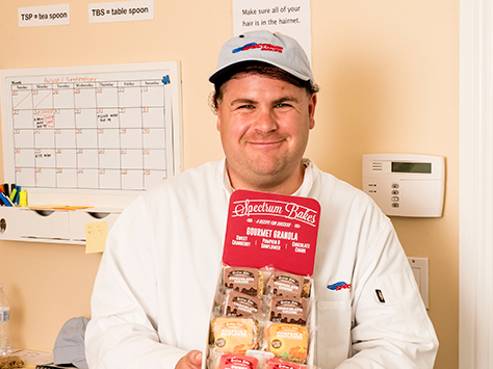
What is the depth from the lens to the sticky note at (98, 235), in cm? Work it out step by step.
Edge pixels: (96, 221), (96, 253)
Actual span across the line of sight: about 10.0 cm
Span in the image = 253 - 221 = 32 px
Focal length: about 590 px
Distance from the camera = focal length * actual span / span in the image = 590 * 10.0 / 32 = 184.4 cm
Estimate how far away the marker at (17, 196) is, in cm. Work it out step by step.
Edge pixels: (18, 185), (15, 203)
Actual span across the line of sight: about 6.5 cm
Span in the image = sqrt((18 - 15)^2 + (203 - 185)^2) = 18 px
Distance from the camera = focal length * actual span / span in the image = 590 * 6.5 / 18 = 213.1 cm
